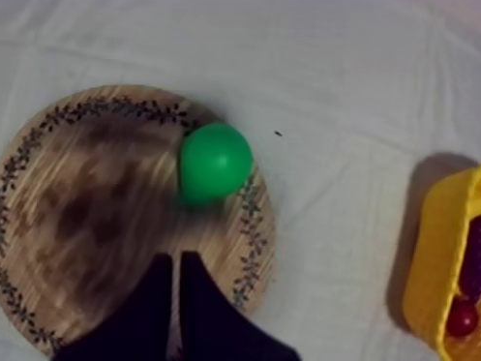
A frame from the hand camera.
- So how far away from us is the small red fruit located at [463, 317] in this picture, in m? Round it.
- I'd estimate 0.34 metres.
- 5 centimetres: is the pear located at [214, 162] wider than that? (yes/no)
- Yes
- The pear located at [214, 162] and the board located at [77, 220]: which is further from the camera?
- The more distant is the board.
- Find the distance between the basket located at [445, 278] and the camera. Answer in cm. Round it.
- Depth: 28 centimetres.
